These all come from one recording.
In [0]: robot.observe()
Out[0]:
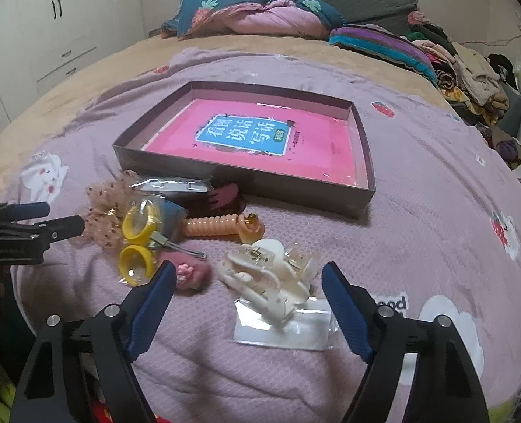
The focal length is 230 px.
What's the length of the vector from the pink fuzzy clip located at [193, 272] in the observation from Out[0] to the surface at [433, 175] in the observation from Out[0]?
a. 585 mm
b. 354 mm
b
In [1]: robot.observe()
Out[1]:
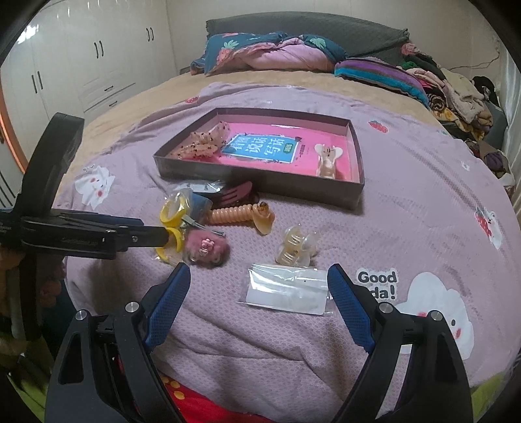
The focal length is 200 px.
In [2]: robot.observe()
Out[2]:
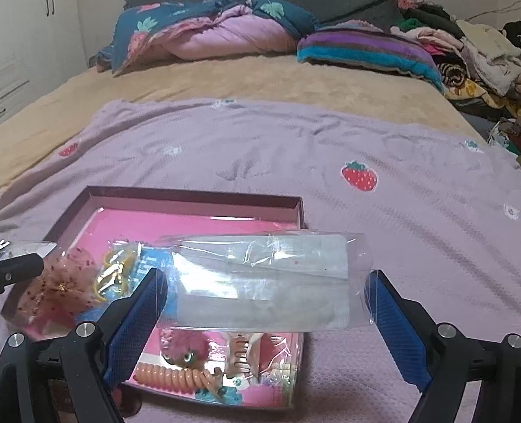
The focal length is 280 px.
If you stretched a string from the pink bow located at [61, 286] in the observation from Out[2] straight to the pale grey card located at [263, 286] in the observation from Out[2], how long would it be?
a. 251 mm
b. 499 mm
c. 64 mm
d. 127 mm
a
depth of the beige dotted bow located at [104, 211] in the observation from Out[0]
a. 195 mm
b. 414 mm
a
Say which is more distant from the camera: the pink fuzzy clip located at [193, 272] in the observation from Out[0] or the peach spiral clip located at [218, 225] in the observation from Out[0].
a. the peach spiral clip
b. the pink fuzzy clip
a
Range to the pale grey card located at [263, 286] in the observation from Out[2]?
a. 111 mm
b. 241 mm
a
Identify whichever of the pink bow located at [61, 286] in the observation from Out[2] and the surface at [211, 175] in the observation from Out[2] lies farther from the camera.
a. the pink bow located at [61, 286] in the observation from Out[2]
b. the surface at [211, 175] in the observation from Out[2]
b
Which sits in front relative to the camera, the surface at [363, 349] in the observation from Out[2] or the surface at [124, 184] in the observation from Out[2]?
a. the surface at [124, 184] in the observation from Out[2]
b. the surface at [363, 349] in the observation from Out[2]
b
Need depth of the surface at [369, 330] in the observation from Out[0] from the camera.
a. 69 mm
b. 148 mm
a
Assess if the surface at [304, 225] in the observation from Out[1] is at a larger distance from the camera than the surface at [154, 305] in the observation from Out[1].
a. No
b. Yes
b
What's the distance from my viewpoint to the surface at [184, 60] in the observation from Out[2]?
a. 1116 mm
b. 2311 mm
a
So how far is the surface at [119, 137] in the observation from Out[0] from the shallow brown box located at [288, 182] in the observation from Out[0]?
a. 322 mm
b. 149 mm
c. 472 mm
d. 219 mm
d
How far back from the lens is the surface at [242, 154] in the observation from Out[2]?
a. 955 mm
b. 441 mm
b
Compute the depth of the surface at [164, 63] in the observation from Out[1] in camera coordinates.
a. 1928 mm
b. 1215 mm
a
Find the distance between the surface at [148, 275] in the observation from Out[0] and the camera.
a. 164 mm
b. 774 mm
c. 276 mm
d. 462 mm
a
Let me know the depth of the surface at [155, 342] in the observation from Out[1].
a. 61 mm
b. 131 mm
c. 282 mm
a
